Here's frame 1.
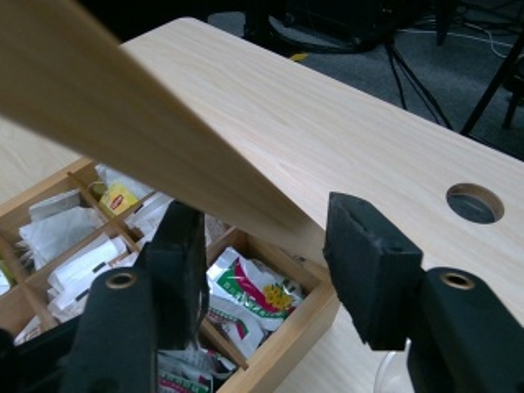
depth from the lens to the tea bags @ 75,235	257 millimetres
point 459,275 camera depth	70 millimetres
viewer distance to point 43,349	57 millimetres
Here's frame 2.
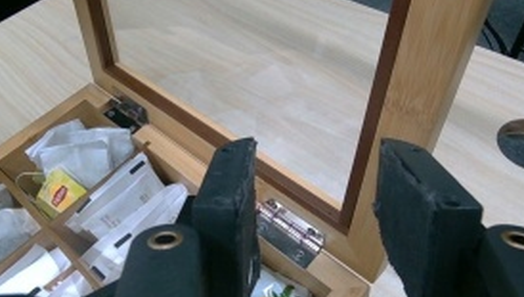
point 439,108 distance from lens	116 millimetres
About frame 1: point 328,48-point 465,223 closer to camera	point 465,223
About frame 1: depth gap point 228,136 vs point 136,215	157 millimetres
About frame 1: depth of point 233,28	1740 millimetres
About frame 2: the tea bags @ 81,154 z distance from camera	258 millimetres
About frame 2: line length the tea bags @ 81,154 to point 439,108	215 millimetres
